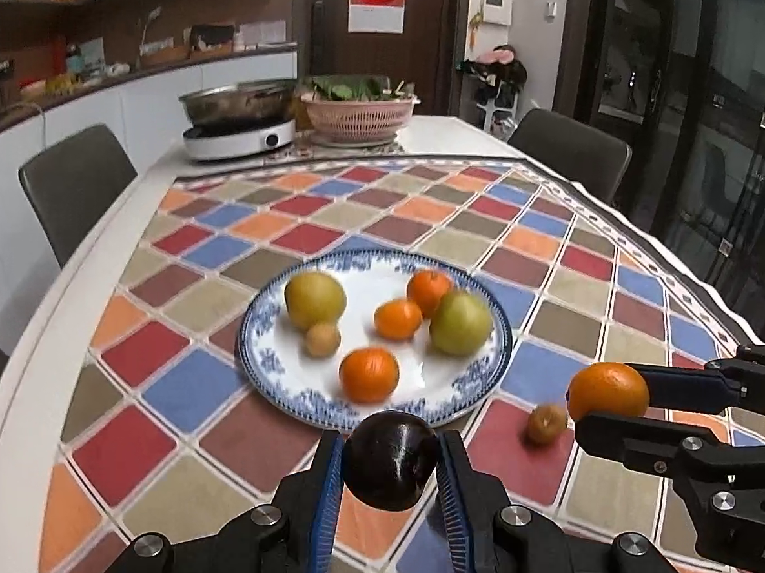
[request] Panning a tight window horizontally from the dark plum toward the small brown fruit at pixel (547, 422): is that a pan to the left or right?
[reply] right
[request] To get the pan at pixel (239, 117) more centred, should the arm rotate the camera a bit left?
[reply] yes
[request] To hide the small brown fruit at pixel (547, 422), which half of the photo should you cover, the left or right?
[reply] right
